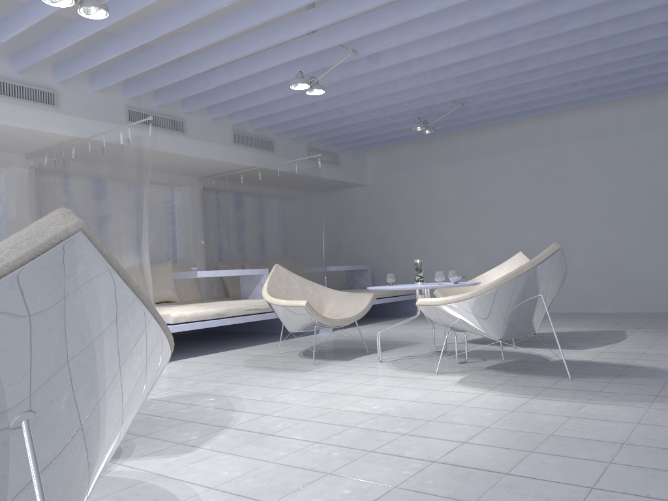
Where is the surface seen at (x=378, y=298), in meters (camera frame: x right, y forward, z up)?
(0.57, 7.43, -0.62)

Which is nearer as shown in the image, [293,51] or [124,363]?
[124,363]

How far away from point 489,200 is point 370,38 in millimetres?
3773

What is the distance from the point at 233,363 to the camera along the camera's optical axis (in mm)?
4483

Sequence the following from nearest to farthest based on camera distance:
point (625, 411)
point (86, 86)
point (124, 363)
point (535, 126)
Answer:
point (124, 363)
point (625, 411)
point (86, 86)
point (535, 126)

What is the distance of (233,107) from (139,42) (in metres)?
1.93

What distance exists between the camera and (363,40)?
483 cm

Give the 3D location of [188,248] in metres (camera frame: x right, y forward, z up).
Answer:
(-1.89, 7.51, 0.03)

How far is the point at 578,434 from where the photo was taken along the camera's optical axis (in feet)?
7.09

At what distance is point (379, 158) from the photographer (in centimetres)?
895

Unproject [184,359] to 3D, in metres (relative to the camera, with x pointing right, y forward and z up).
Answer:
(-1.24, 4.82, -0.91)

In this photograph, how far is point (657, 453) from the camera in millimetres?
1910

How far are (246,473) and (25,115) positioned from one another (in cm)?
415

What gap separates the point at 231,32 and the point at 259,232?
3037 mm

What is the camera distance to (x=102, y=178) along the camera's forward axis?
509cm

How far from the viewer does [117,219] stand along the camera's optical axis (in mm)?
4906

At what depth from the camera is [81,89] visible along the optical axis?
527 centimetres

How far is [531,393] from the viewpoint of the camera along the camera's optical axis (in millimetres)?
2899

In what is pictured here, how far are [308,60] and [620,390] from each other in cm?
371

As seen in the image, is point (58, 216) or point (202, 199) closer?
point (58, 216)

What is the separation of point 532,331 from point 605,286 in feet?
13.5

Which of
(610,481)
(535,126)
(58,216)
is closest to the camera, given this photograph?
(58,216)
